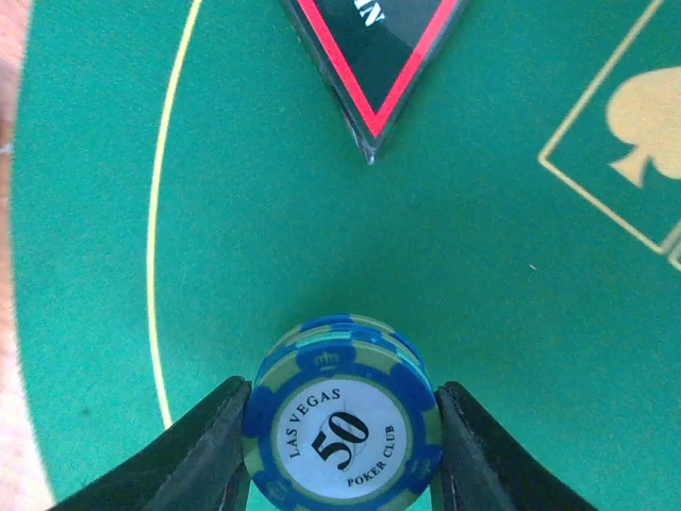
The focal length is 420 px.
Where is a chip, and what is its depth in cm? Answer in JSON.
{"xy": [344, 433], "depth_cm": 8.2}
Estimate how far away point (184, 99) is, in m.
0.10
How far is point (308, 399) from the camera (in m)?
0.08
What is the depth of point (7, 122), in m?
0.10
